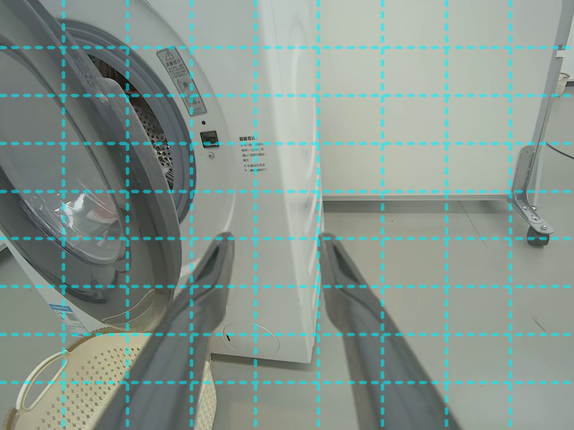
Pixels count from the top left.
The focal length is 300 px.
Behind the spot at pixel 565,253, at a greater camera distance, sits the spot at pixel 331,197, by 10.4 inches.
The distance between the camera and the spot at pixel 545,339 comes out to 21.0 inches.
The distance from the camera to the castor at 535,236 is 30.2 inches.
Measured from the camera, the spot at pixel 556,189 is 40.2 inches away.
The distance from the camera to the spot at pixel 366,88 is 33.1 inches.
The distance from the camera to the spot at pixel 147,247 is 9.8 inches.
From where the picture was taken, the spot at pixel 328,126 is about 35.5 inches away.
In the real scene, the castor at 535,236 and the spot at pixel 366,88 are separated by 22.8 inches, point to point.
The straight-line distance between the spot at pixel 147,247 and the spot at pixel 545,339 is 27.1 inches.
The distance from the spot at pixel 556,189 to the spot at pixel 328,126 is 31.8 inches.
